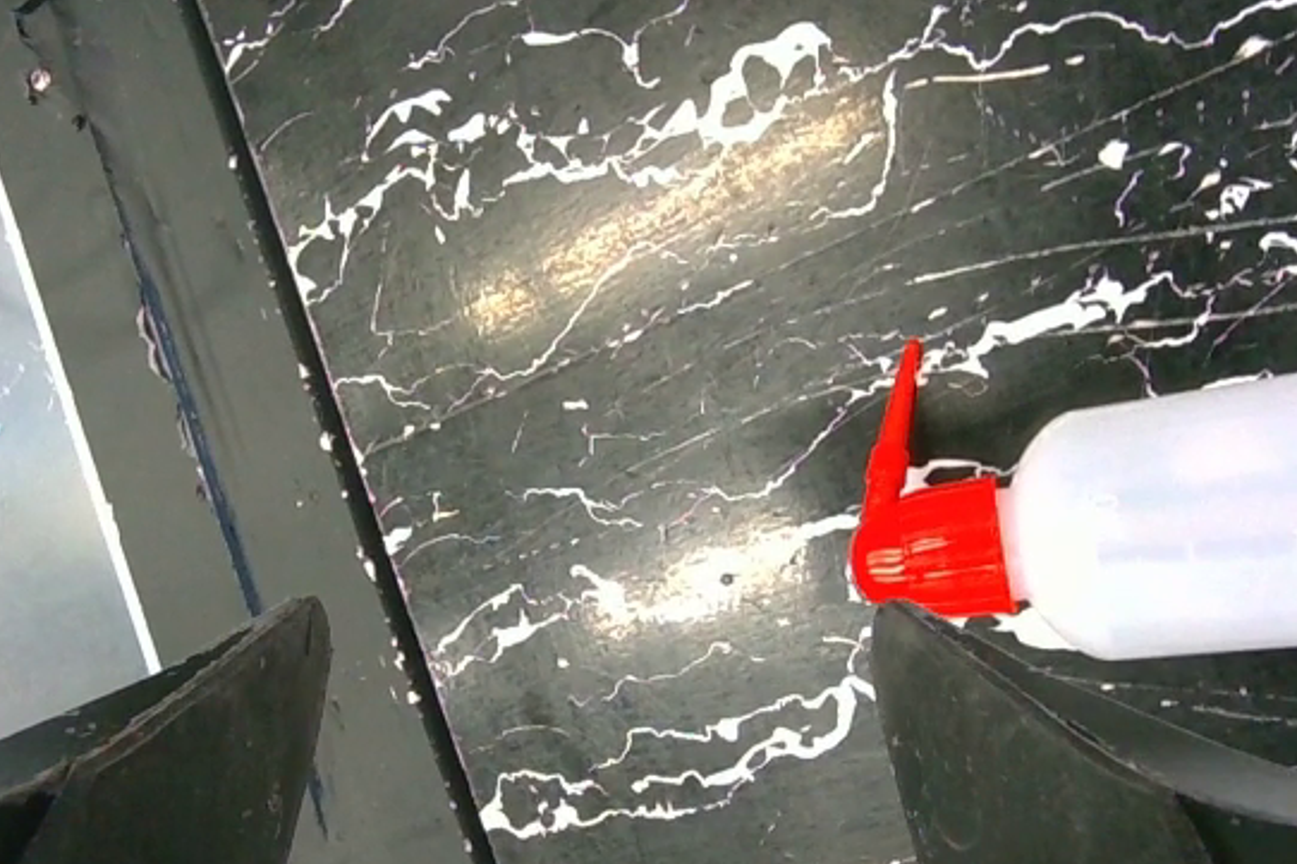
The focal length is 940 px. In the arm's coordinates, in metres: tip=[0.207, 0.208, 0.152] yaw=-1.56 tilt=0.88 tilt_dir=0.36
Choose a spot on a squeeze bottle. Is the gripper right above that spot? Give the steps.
Squeeze bottle: at (1190, 522)
Spot straight below the gripper: (789, 535)
Gap right in the image ≈ 0.096 m
Gap up in the image ≈ 0.010 m
Image right, in the arm's axes = (cos(yaw), sin(yaw)) = (cos(-1.56), sin(-1.56)) = (0.011, -1.000)
Image up, in the arm's axes = (-sin(yaw), cos(yaw)) = (1.000, 0.011)
Move = gap right × image right + gap up × image up = 0.096 × (0.011, -1.000) + 0.010 × (1.000, 0.011) = (0.011, -0.096) m
New position = tip + move = (0.207, 0.208) + (0.011, -0.096) = (0.218, 0.112) m
Distance to move = √(0.011² + (-0.096)²) = 0.097 m
Lined up (within 0.02 m)? 0.097 ≥ 0.02, so no
